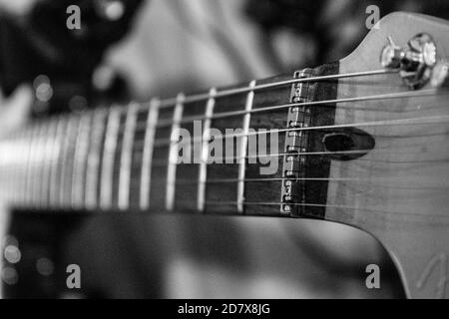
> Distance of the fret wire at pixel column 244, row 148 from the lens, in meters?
0.297
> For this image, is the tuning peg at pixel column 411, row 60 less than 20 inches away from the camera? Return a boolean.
True
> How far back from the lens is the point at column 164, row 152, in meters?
0.346
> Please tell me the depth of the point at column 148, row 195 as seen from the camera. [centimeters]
35.1
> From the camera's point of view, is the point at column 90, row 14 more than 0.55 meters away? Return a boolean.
False
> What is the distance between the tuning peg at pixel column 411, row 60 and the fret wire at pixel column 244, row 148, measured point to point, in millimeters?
66
